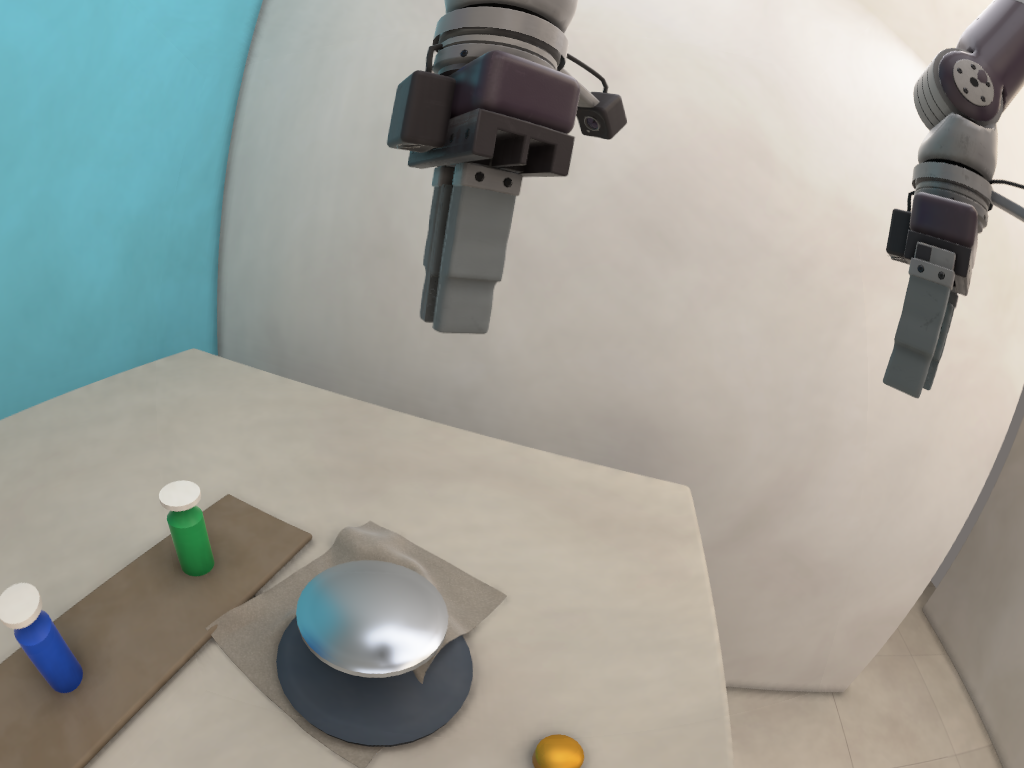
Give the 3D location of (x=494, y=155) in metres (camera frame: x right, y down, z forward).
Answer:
(-0.008, -0.107, 0.194)

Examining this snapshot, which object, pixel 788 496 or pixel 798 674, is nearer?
pixel 788 496

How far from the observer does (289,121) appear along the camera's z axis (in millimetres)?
840

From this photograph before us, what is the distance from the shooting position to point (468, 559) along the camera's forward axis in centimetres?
45.5

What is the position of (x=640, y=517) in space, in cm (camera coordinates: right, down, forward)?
(17.5, 18.2, 58.1)

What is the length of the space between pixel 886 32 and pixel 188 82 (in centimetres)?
151.4

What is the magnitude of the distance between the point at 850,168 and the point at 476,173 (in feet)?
2.736

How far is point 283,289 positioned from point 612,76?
2.781 feet

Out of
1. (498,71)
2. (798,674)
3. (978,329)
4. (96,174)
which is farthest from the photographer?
(798,674)

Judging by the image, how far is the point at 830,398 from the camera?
748mm

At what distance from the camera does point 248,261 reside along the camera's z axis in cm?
96.8

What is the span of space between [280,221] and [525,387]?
2.252ft

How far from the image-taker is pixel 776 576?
88.1 cm

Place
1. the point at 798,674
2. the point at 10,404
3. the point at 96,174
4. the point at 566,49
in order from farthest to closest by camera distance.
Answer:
the point at 798,674 → the point at 96,174 → the point at 10,404 → the point at 566,49

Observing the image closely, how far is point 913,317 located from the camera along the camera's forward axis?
0.202m

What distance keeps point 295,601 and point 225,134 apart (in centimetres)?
110.9

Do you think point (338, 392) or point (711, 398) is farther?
point (338, 392)

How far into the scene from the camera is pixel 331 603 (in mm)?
276

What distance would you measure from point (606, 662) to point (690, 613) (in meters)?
0.125

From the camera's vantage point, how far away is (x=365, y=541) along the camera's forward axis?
1.393 ft

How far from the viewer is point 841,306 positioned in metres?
0.695

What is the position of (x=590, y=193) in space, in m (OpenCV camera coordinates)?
(0.141, -0.342, 0.757)

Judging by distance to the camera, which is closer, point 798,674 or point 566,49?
point 566,49
